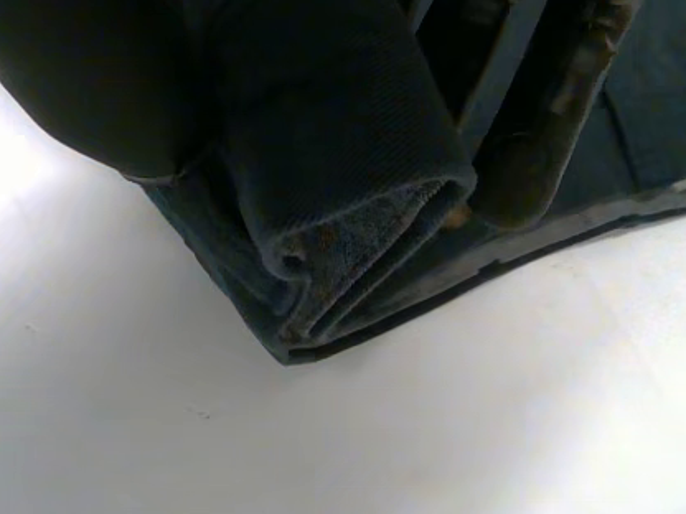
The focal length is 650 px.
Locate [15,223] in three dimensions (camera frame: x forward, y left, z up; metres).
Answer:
(0.164, 0.085, 0.009)

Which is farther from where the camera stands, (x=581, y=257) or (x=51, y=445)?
(x=581, y=257)

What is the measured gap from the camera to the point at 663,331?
0.782 ft

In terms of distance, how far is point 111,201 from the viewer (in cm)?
17.6

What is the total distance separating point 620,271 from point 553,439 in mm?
72

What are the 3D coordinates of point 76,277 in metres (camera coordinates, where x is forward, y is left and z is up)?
(0.166, 0.069, -0.005)

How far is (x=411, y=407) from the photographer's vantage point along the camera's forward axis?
0.625 feet

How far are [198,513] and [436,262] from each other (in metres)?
0.096

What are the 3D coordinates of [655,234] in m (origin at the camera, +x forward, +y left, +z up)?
(0.255, -0.120, 0.009)

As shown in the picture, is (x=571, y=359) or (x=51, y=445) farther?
(x=571, y=359)

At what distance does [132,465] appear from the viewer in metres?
0.157

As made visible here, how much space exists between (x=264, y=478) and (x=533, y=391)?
90 millimetres

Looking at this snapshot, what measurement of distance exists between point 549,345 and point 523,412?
1.01 inches

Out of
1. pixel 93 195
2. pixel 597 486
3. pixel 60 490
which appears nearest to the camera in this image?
pixel 60 490

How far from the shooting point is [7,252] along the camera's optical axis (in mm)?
161

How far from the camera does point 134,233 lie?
0.576ft

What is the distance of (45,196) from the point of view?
16.9cm

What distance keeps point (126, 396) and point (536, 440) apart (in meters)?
0.121

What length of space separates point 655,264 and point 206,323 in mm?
170

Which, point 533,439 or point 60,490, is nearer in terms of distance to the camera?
point 60,490

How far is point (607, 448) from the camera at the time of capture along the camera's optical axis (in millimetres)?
212

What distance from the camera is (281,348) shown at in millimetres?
174

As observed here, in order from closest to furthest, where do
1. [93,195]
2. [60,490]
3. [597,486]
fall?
1. [60,490]
2. [93,195]
3. [597,486]
